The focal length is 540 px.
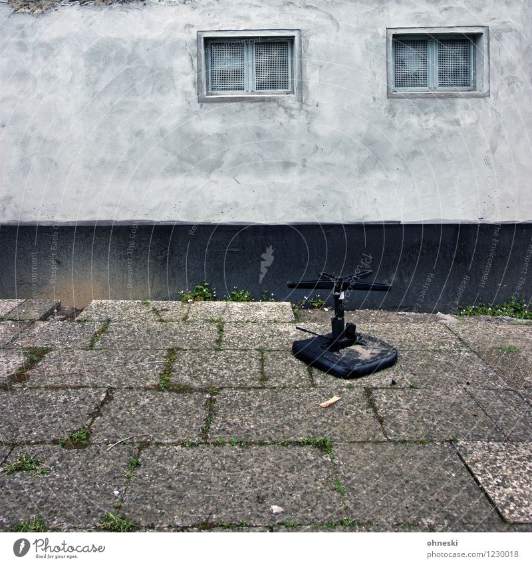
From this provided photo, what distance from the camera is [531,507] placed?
2.40m

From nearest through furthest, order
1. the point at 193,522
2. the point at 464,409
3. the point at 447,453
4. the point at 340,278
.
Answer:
the point at 193,522 → the point at 447,453 → the point at 464,409 → the point at 340,278

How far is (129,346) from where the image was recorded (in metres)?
4.48

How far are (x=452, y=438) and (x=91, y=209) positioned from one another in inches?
171

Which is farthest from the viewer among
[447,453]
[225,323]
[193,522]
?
[225,323]

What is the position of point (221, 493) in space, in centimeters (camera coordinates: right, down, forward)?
(-21, 98, 250)

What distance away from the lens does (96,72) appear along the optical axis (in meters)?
5.62

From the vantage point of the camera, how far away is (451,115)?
222 inches

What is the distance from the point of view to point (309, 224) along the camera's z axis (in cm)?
578

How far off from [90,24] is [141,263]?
8.27ft

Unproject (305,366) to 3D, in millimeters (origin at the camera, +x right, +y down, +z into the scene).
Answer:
(298, 632, 4059)

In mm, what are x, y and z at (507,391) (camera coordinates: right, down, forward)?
(1642, 743, 3668)

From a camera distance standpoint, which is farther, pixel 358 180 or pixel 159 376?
pixel 358 180

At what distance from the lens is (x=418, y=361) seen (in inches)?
165

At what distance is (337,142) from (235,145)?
108 centimetres

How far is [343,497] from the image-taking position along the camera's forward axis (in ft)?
8.10

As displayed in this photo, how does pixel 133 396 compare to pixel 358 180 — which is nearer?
pixel 133 396

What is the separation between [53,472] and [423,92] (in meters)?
5.00

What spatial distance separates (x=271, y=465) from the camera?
2717mm

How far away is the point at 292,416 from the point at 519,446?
1259 millimetres

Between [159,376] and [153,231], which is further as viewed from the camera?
[153,231]

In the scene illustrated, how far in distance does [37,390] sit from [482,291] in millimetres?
4655

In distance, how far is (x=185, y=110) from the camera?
5.65 meters
